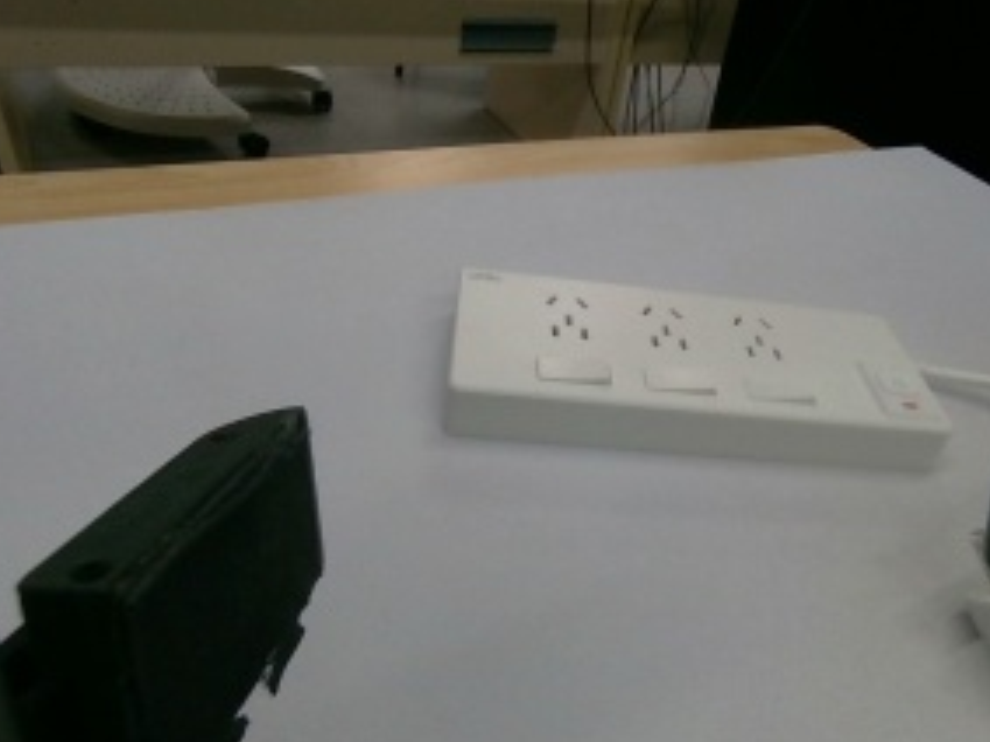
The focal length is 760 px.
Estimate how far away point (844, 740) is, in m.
0.229
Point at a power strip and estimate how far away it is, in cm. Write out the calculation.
Position in the image: (592, 365)
Opposite edges: (458, 351), (928, 390)
Size in the image = sqrt((928 - 458)**2 + (390 - 351)**2) = 472 px
True size ~ 20.7 cm
Distance = focal length * true size / size in the image = 760 * 20.7 / 472 = 33.3 cm
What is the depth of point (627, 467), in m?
0.304
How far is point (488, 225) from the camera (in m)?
0.432
